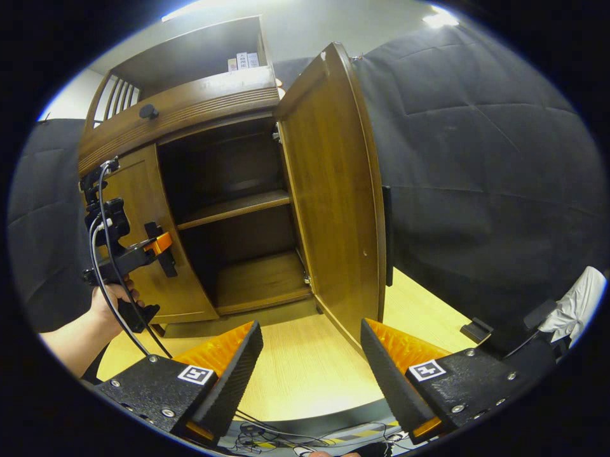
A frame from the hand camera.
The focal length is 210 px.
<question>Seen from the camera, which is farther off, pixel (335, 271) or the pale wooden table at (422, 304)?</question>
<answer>The pale wooden table at (422, 304).</answer>
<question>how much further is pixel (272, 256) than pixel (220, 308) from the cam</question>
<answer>Estimated 27.7 centimetres.</answer>
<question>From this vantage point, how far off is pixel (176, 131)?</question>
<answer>About 32.5 centimetres from the camera.</answer>
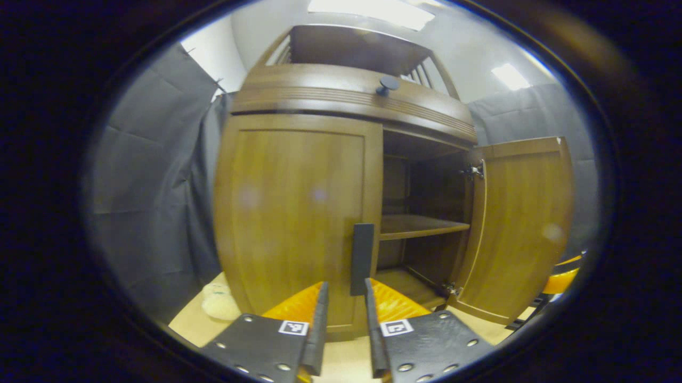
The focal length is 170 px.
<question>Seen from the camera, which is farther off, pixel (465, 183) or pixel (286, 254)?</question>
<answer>Pixel (465, 183).</answer>
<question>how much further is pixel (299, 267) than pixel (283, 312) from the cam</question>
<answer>Estimated 8.4 centimetres.</answer>
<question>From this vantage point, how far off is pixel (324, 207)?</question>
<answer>About 16.7 centimetres from the camera.</answer>
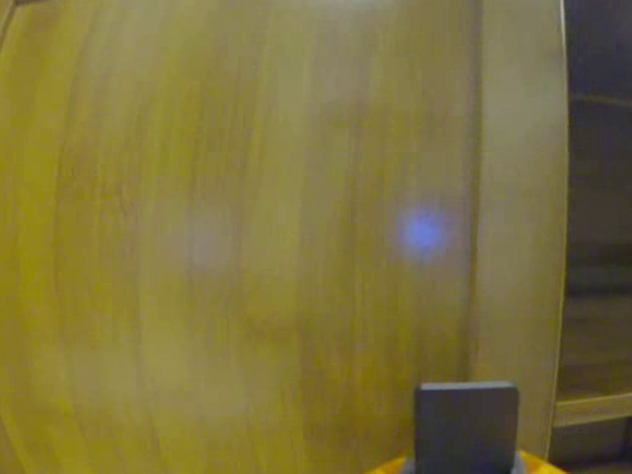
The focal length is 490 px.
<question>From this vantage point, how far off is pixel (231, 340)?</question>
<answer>About 18.1 centimetres from the camera.</answer>
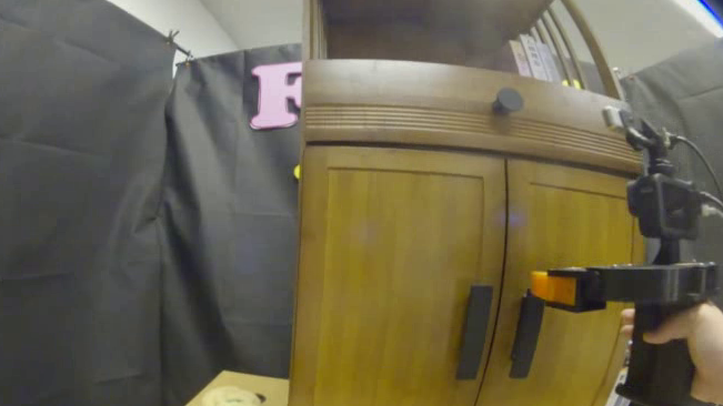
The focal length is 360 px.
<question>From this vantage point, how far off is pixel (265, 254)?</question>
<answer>About 122.3 centimetres from the camera.</answer>
